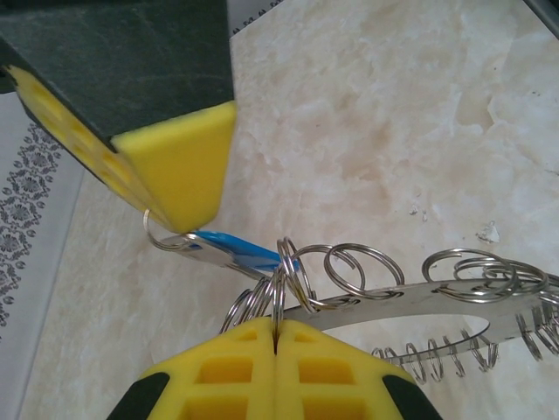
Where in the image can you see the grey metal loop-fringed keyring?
[410,296]

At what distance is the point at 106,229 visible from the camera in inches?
21.25

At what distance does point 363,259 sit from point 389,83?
186 mm

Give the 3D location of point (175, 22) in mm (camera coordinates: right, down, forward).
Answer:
(-25, -49, 87)

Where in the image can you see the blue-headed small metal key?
(231,249)

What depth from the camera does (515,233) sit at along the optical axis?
232 millimetres

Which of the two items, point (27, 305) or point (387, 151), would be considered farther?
point (27, 305)

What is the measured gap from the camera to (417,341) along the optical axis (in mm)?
237

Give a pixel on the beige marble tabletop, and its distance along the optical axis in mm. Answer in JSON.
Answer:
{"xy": [394, 115], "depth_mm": 328}

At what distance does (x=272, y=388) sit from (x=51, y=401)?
20.35 inches

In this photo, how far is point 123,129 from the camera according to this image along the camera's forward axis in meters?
0.08

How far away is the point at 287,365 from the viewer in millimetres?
68

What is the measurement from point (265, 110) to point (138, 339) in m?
0.32

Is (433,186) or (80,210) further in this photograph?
(80,210)

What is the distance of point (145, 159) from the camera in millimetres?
84

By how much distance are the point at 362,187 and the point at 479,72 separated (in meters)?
0.14

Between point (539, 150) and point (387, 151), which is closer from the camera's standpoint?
point (539, 150)

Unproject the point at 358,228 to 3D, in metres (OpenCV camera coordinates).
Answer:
(0.074, 0.014, 0.298)

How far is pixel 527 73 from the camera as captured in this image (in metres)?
0.27

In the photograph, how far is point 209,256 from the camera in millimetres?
115
